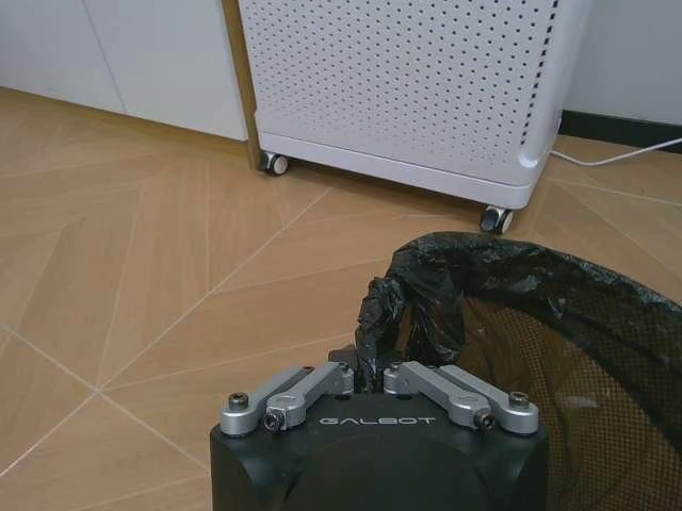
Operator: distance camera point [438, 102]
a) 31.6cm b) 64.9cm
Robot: b) 64.9cm
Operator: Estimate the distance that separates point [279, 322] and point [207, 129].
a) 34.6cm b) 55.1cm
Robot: b) 55.1cm
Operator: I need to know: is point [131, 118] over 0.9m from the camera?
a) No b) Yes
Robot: b) Yes
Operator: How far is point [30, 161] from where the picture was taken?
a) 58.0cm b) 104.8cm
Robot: b) 104.8cm
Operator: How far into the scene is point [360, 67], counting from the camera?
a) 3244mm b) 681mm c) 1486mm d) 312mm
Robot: b) 681mm
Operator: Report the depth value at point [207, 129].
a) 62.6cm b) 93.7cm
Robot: b) 93.7cm
